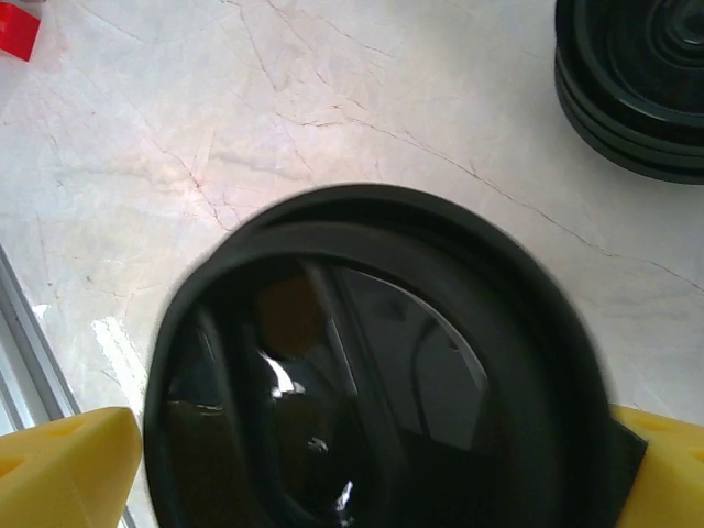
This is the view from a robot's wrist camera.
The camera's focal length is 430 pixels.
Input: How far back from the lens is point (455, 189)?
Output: about 7.2 in
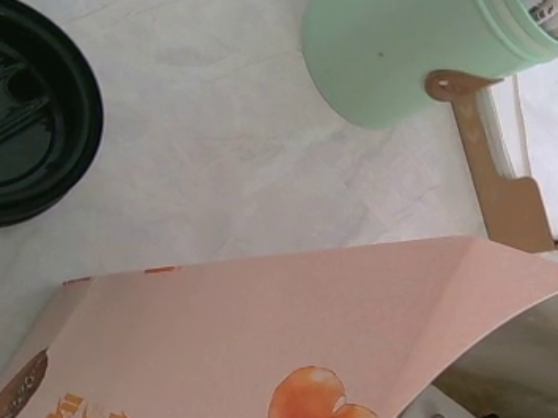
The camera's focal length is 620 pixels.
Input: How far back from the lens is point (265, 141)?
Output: about 15.5 in
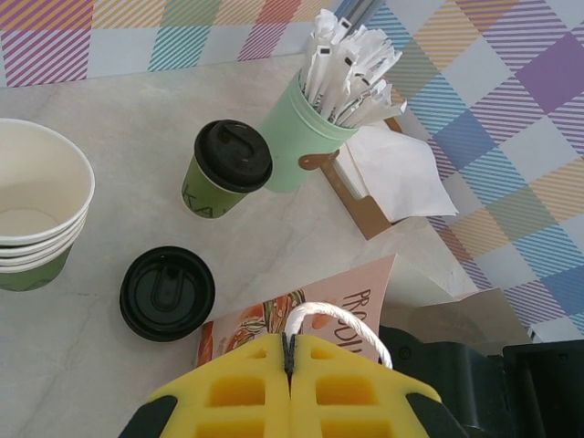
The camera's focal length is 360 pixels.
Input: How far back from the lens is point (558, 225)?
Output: about 25.3 in
